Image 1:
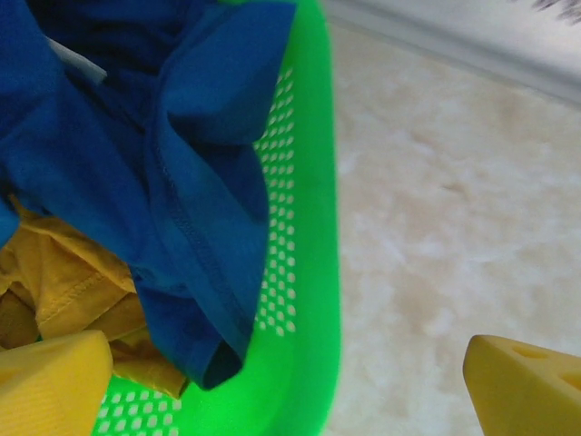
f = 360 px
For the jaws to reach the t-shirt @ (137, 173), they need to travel 6.8 centimeters left, 2.1 centimeters up and 8.5 centimeters forward.
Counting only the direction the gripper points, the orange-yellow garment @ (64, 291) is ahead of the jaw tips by 7.8 centimeters.
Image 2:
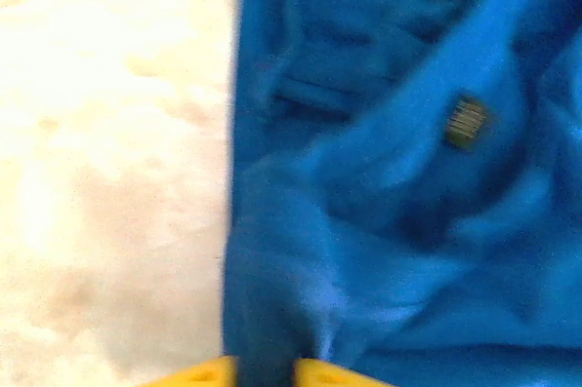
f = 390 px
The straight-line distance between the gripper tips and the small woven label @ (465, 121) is 13.8 centimeters.
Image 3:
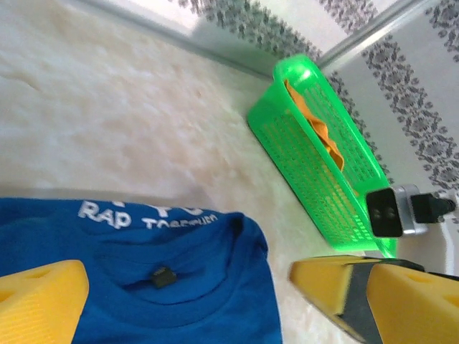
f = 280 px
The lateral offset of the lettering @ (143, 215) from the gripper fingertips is 7.1 centimeters left.
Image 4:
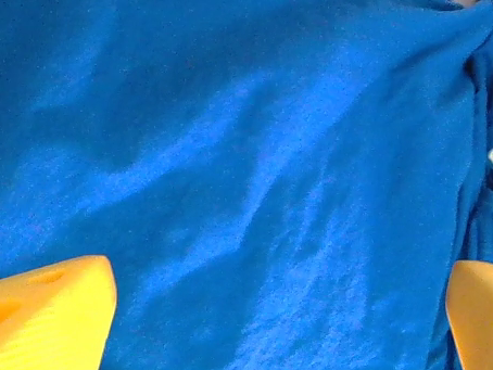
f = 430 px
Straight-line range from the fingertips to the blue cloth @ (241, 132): 13.8 centimeters.
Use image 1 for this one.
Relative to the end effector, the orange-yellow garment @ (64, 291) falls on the left.
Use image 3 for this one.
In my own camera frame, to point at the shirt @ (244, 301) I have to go down.
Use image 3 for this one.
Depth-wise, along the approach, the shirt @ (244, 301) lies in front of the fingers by 11.1 centimeters.
